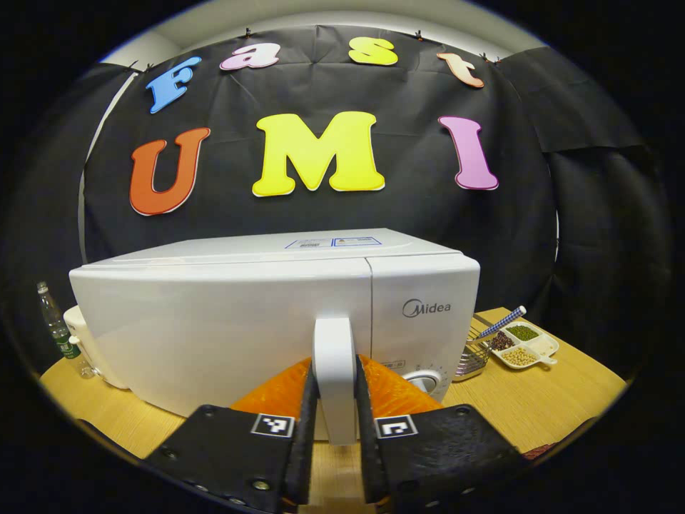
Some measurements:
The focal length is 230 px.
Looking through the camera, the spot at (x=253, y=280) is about 0.11 m away.
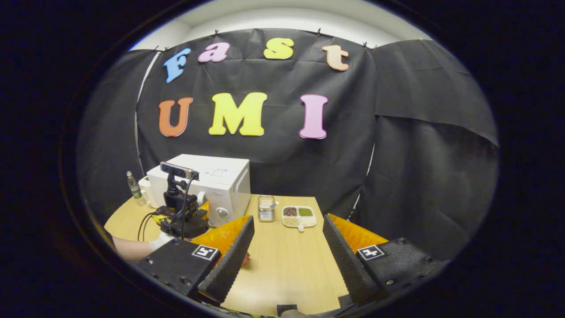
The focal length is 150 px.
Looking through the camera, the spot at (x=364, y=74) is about 0.70 m away.
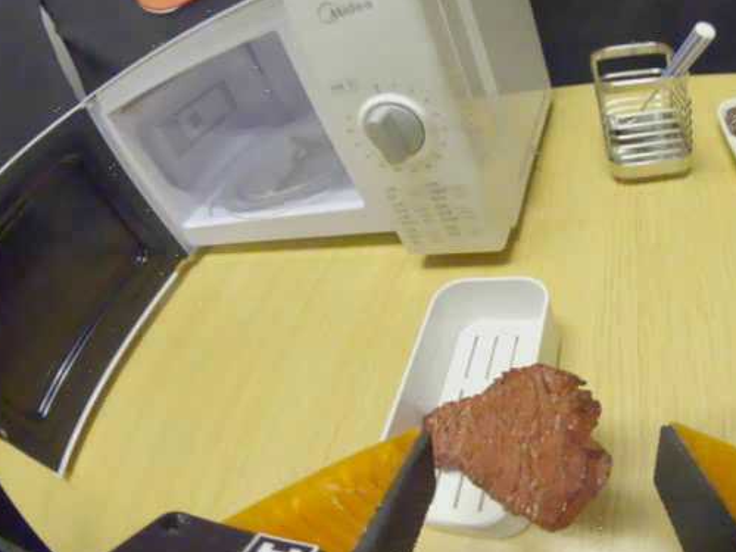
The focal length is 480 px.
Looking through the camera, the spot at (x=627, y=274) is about 0.27 m away.
